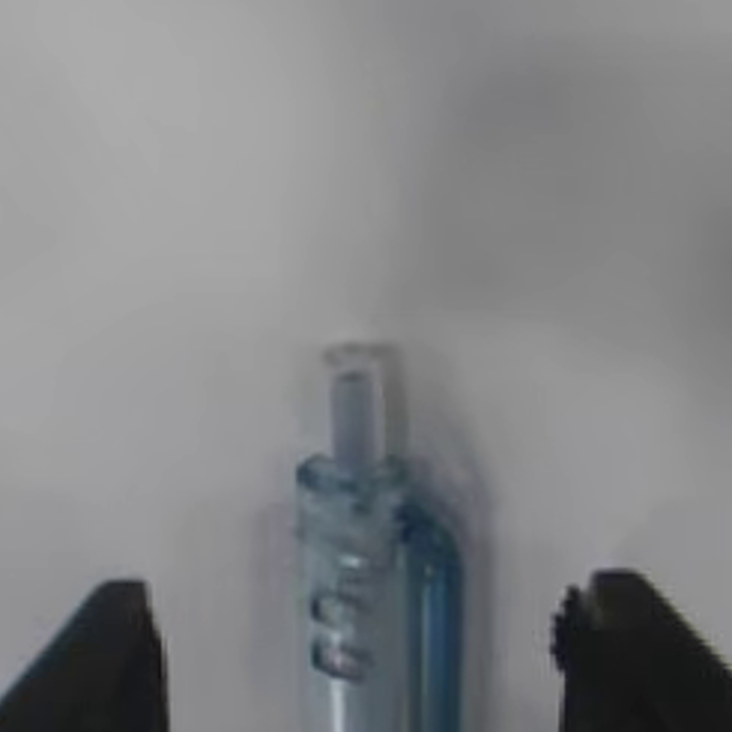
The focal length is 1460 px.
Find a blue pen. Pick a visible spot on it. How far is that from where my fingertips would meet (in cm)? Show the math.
Where the fingertips would meet: at (358, 618), depth ≈ 12.1 cm
Blue pen: at (380, 569), depth ≈ 13.4 cm
Ahead = object depth − fingertip depth = 13.4 − 12.1 = 1.3 cm
Right of the fingertips ≈ 0.2 cm
Down from the fingertips ≈ -0.2 cm
Straight-line distance = √(ahead² + right² + down²) = √(1.3² + 0.2² + (-0.2)²) = 1.3 cm
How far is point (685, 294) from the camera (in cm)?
13.5
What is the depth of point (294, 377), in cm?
14.0
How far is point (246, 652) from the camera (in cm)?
14.7
